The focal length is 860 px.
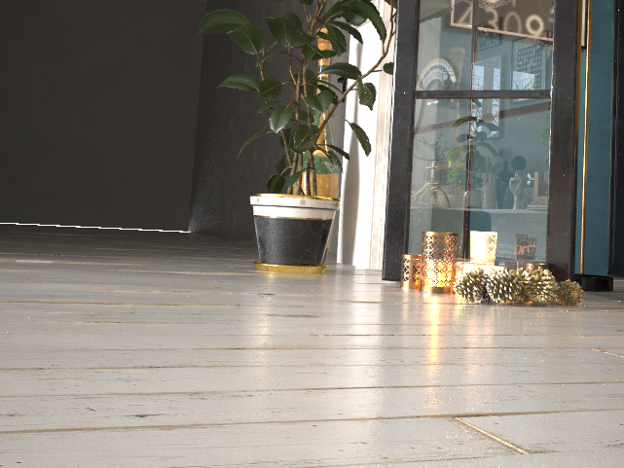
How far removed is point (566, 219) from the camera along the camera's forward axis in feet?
8.93

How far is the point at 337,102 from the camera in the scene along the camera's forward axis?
3.37 m

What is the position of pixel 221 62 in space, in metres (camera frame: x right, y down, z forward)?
(-0.92, -1.73, 8.66)

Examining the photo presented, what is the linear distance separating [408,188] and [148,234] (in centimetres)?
491

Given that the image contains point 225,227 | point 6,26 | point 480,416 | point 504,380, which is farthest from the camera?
point 6,26

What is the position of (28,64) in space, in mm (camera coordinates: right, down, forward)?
(-2983, -1792, 9191)

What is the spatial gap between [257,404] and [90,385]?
0.68 ft

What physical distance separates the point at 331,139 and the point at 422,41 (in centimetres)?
118

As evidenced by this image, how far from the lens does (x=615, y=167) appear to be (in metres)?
4.36

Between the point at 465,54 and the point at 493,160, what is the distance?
377mm

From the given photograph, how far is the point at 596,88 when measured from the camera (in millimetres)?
4364

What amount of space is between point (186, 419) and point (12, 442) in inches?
6.7

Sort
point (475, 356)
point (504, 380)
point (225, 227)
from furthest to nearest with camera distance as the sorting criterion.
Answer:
point (225, 227), point (475, 356), point (504, 380)

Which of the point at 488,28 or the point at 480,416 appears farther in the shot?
the point at 488,28

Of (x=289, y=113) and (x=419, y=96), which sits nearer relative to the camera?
(x=419, y=96)

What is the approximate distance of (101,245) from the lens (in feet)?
16.0

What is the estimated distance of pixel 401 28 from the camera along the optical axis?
9.75 ft

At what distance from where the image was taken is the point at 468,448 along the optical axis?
0.83 m

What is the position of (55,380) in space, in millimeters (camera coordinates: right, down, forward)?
(-298, 169, 1066)

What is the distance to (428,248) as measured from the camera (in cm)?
266

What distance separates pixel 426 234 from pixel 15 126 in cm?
739

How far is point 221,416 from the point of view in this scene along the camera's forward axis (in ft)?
3.01

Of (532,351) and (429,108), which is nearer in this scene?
(532,351)
